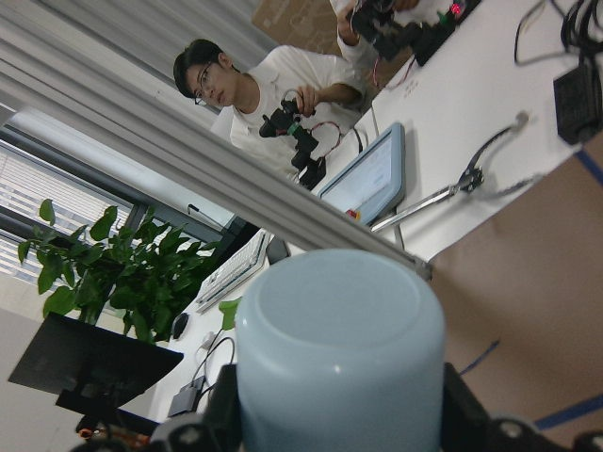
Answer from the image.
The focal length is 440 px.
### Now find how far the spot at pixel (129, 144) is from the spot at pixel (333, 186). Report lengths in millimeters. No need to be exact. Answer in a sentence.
The segment joining the spot at pixel (333, 186) and the spot at pixel (129, 144) has a length of 666mm.

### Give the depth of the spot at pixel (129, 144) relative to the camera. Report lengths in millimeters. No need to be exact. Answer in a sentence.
As far as I can tell, the spot at pixel (129, 144) is 437mm from the camera.

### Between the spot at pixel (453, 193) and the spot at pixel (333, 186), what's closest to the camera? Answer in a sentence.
For the spot at pixel (453, 193) versus the spot at pixel (333, 186), closer to the camera is the spot at pixel (453, 193).

